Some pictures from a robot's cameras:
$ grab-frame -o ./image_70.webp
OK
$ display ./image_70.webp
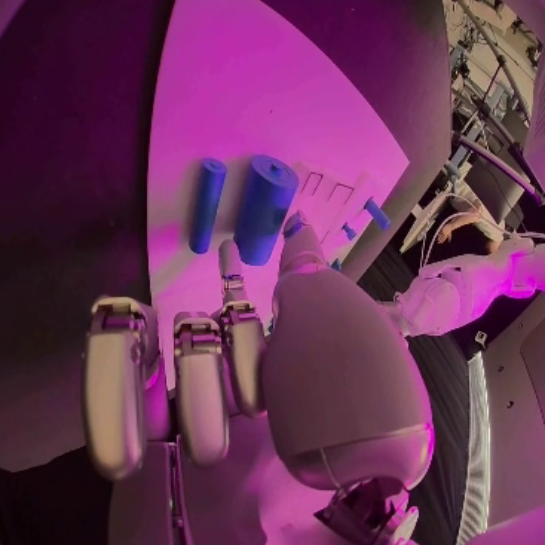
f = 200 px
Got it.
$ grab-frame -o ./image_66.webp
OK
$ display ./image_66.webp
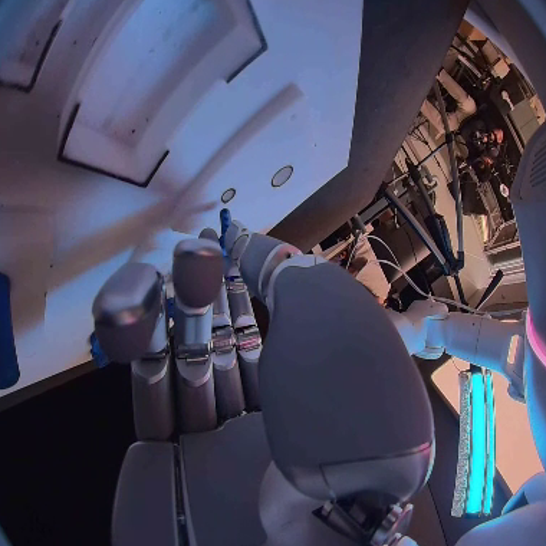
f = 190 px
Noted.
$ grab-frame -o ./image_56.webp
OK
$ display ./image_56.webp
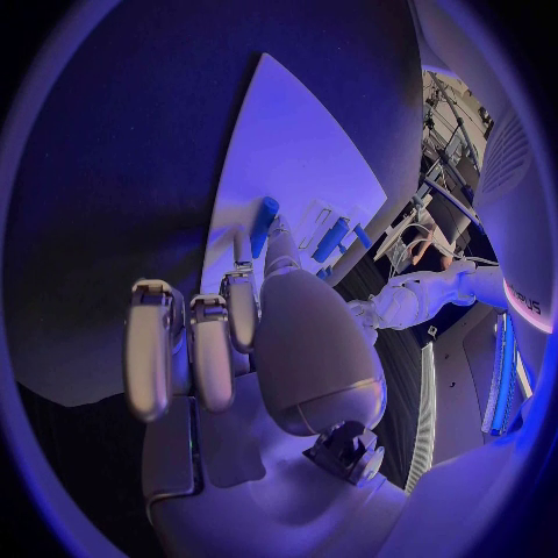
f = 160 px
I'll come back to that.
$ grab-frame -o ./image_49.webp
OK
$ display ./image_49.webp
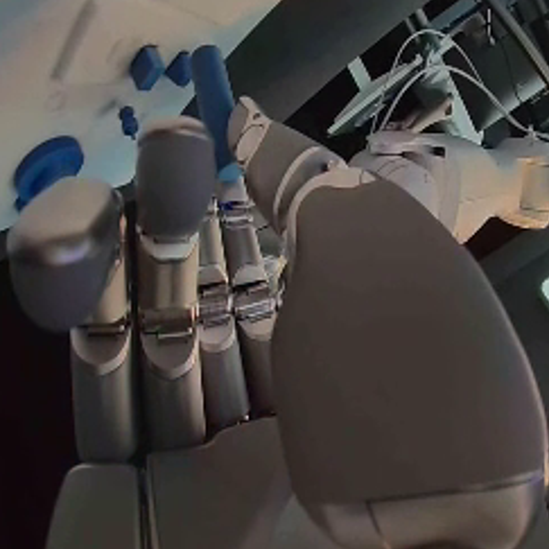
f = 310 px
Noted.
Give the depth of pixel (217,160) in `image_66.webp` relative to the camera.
It's roughly 11.0 cm from the lens.
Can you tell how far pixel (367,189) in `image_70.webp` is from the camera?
Estimated at 24.9 cm.
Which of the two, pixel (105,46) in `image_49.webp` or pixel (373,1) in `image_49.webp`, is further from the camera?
Pixel (373,1) in `image_49.webp` is the more distant one.
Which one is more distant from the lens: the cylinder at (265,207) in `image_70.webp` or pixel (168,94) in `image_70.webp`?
I'd go with the cylinder at (265,207) in `image_70.webp`.
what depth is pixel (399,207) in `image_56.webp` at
Pixel (399,207) in `image_56.webp` sits about 47.8 cm away.
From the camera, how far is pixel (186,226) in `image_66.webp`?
I'd estimate 14.0 cm.
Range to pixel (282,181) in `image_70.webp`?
The camera is 11.2 cm from pixel (282,181) in `image_70.webp`.
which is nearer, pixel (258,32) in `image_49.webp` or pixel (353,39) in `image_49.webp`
It looks like pixel (258,32) in `image_49.webp` is nearer.
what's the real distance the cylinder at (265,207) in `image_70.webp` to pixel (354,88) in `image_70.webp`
About 11.4 cm apart.
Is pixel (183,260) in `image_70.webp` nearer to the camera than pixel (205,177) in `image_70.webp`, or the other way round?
Pixel (205,177) in `image_70.webp` is in front.
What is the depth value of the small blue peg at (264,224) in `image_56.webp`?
Approximately 13.1 cm.
